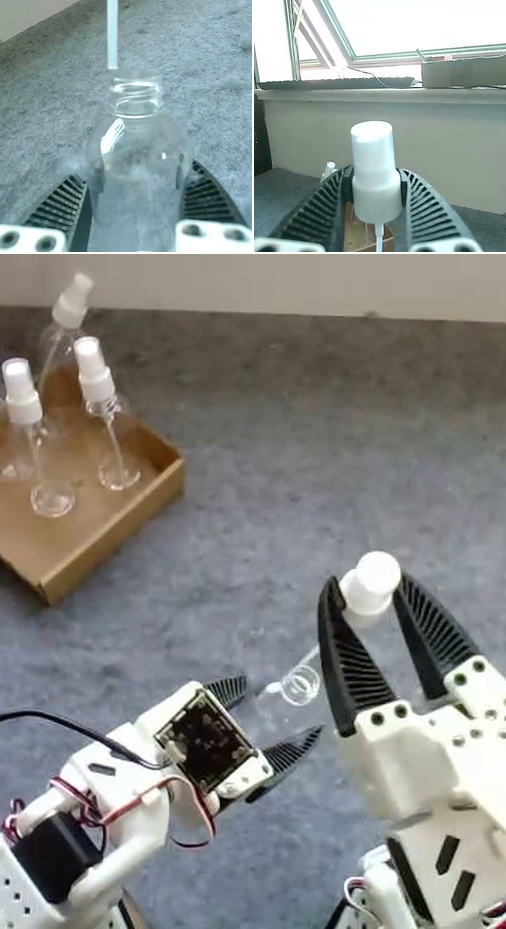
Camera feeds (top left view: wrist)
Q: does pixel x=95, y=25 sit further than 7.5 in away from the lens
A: Yes
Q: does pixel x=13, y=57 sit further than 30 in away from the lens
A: No
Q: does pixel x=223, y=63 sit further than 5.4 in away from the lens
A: Yes
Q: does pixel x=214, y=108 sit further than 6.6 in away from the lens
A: Yes
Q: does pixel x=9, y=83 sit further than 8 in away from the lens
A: Yes
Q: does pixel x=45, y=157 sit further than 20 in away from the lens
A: No
